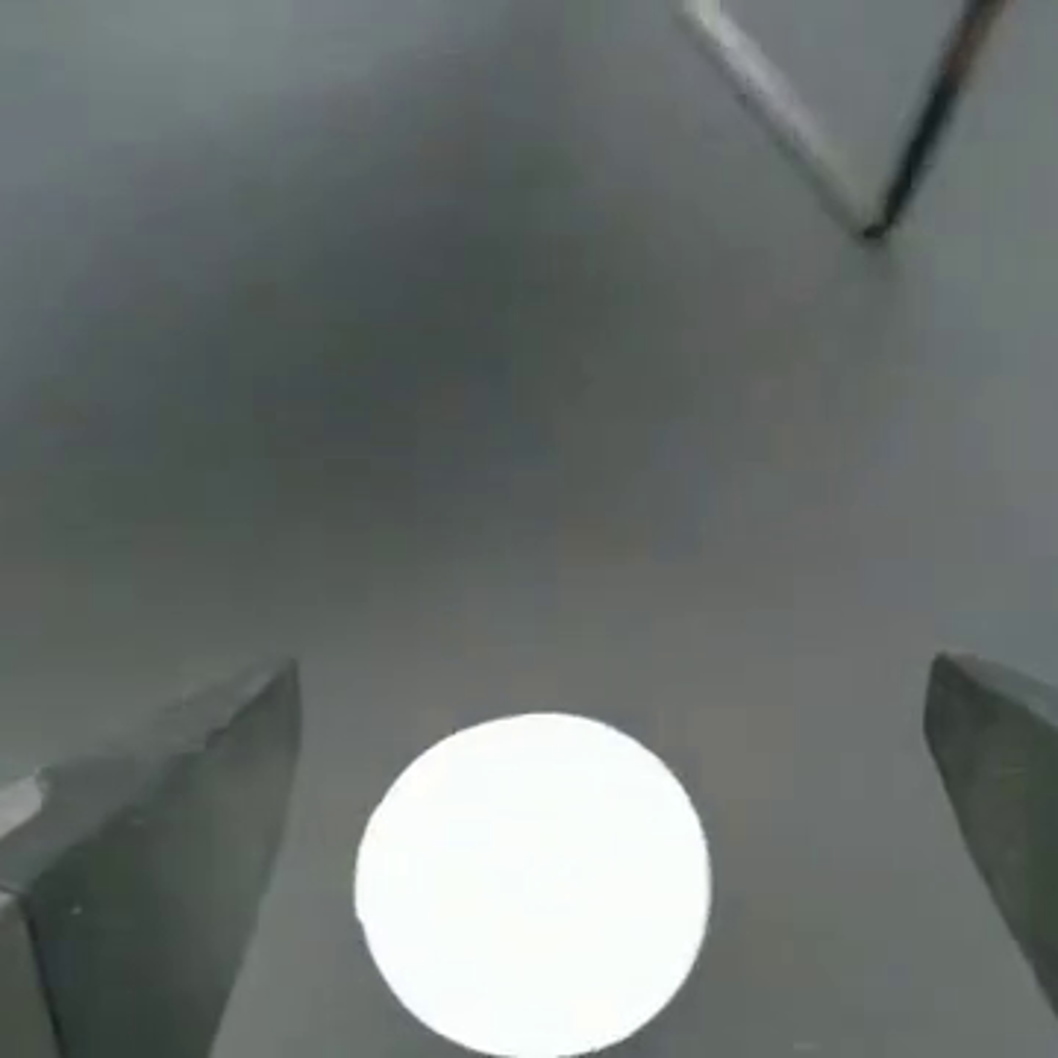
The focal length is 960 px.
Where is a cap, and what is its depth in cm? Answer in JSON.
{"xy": [533, 886], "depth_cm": 12.8}
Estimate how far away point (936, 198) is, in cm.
27.3
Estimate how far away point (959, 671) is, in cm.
10.0
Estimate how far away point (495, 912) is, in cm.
12.7
